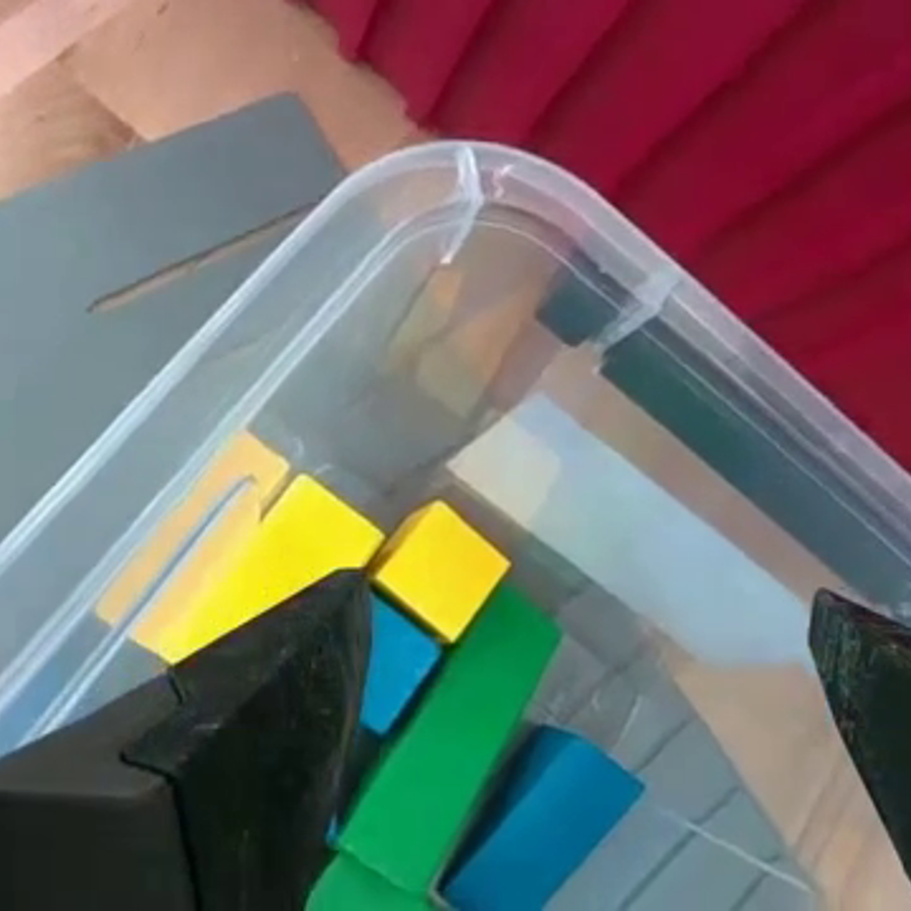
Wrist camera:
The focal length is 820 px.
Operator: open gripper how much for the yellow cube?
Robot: 3.1 cm
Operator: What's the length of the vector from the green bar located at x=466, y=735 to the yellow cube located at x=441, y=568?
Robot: 4.8 cm
